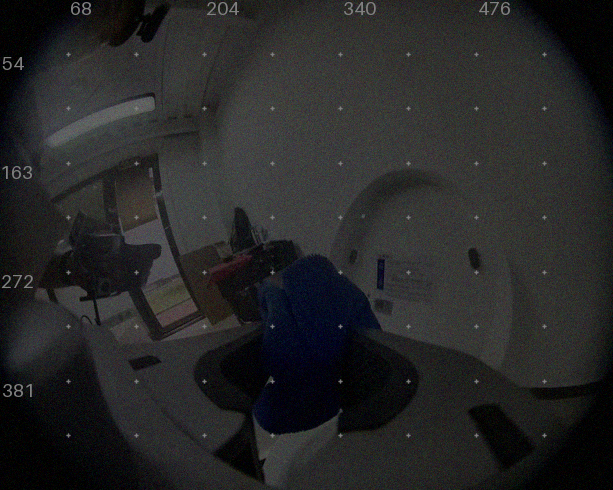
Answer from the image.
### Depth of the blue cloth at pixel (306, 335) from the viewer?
about 2.9 inches

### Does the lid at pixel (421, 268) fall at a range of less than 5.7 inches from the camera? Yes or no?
no

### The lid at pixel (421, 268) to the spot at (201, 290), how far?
about 78.5 inches

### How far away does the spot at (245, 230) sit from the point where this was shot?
about 51.2 inches

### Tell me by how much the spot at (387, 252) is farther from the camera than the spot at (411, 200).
about 2.1 inches

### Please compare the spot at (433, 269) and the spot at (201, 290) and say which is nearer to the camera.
the spot at (433, 269)

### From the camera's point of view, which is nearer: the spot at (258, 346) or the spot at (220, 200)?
the spot at (258, 346)

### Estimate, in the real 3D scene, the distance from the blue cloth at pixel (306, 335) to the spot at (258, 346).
about 1.2 inches

